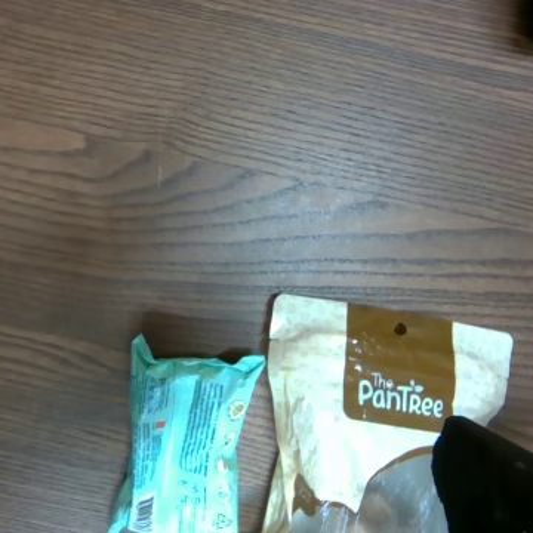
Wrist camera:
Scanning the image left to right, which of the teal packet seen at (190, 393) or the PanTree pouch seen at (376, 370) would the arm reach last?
The PanTree pouch.
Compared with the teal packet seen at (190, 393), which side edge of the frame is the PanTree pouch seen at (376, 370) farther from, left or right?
Left.
